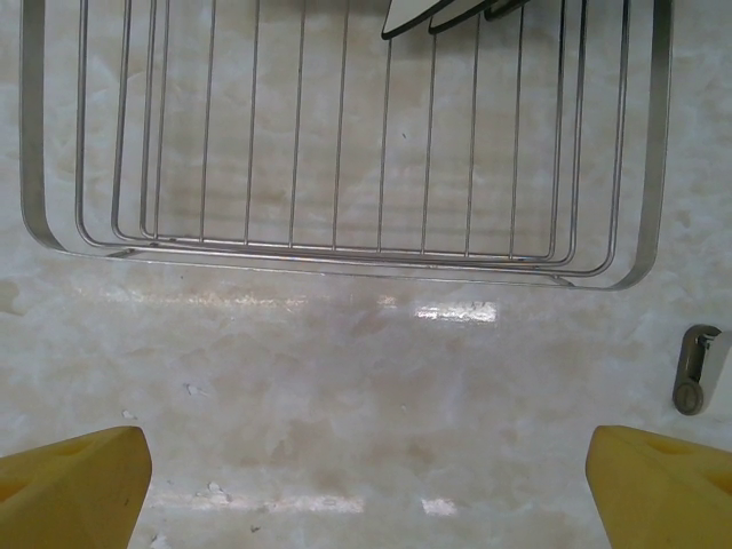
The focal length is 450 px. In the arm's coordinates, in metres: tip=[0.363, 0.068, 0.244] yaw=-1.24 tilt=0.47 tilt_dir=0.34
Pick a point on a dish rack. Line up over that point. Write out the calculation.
Dish rack: pixel (255, 134)
Spot straight below the gripper: (368, 335)
Error right in the image ≈ -0.081 m
Error up in the image ≈ 0.146 m
Image right, in the arm's axes = (cos(yaw), sin(yaw)) = (cos(-1.24), sin(-1.24)) = (0.325, -0.946)
Image up, in the arm's axes = (-sin(yaw), cos(yaw)) = (0.946, 0.325)
Move = error right × image right + error up × image up = -0.081 × (0.325, -0.946) + 0.146 × (0.946, 0.325) = (0.112, 0.124) m
Goal = tip + move = (0.363, 0.068) + (0.112, 0.124) = (0.475, 0.192) m
Distance to move = √(0.112² + 0.124²) = 0.167 m
Lined up before the move (within 0.02 m)? 0.167 ≥ 0.02, so no
